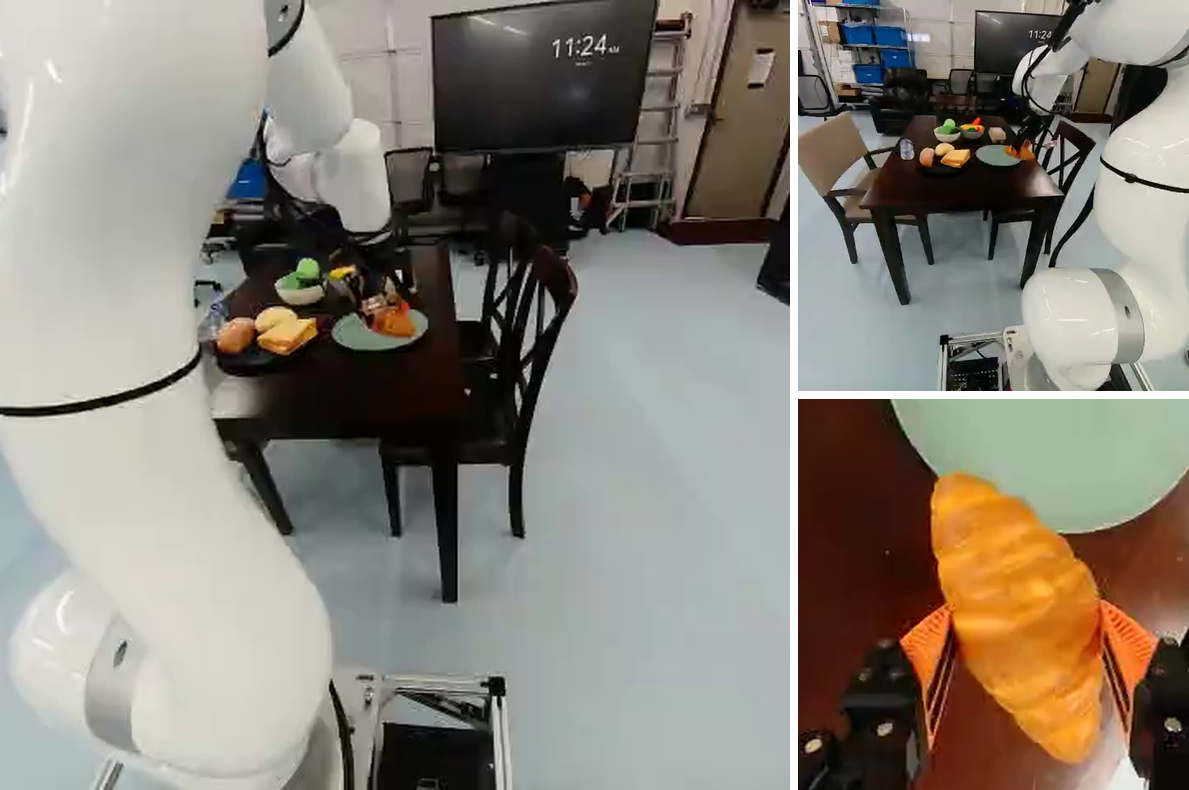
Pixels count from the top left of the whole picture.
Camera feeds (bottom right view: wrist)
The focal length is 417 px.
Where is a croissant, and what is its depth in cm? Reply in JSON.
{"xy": [1002, 566], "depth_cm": 16.7}
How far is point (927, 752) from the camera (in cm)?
14.4
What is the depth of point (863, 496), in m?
0.284
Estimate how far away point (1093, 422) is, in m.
0.324
